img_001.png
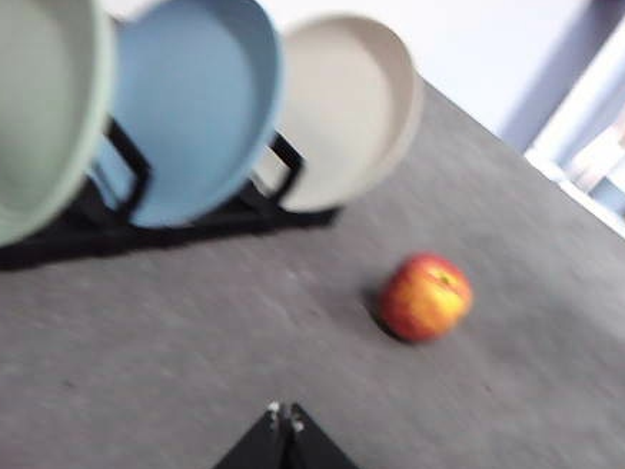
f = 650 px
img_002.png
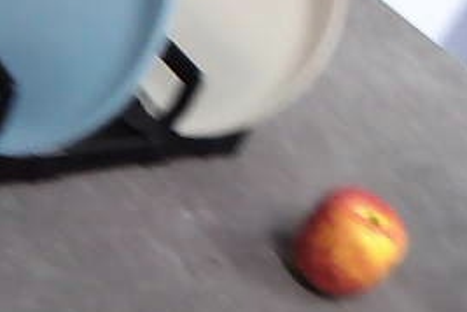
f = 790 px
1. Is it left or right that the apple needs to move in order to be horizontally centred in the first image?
left
